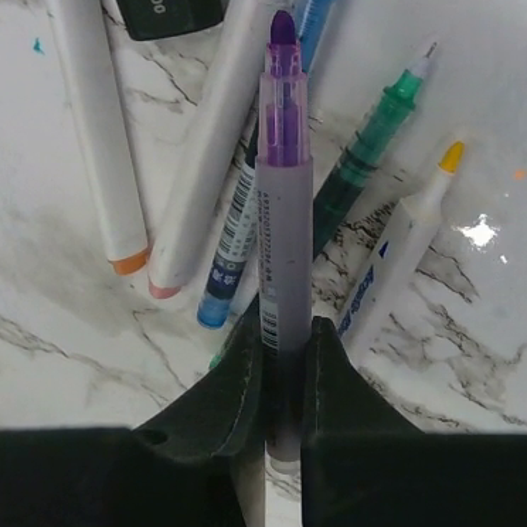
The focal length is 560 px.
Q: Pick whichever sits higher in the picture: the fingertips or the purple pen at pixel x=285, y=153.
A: The purple pen at pixel x=285, y=153 is higher in the picture.
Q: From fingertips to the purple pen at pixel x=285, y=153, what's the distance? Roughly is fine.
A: The fingertips are 6 cm from the purple pen at pixel x=285, y=153.
